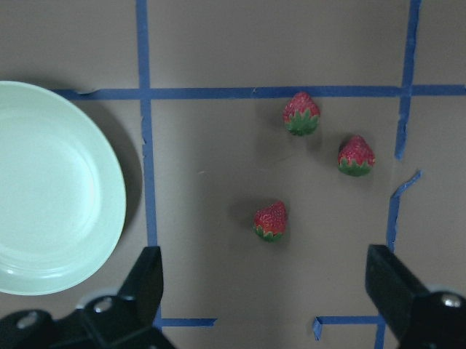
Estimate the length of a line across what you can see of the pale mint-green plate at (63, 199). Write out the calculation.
True size: about 17.7 cm
Opposite edges: (62, 98), (62, 289)
Size in the image = 289 - 98 = 191 px
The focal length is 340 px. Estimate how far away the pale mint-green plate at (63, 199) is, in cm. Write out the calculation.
Depth = focal length * true size / size in the image = 340 * 17.7 / 191 = 31.5 cm
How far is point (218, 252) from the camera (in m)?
0.341
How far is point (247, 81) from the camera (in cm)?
30.3
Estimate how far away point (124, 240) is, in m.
0.336
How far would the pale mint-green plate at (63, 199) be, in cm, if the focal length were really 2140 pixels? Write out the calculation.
Depth = focal length * true size / size in the image = 2140 * 17.7 / 191 = 198.3 cm
